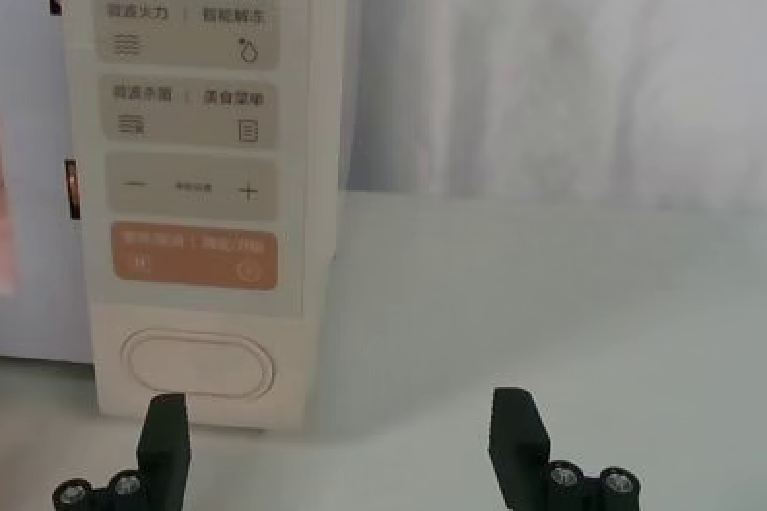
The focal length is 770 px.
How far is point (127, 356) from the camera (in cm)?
28.8
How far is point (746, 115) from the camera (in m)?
0.57
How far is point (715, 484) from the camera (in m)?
0.29
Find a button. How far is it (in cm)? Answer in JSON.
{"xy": [169, 360], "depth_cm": 28.7}
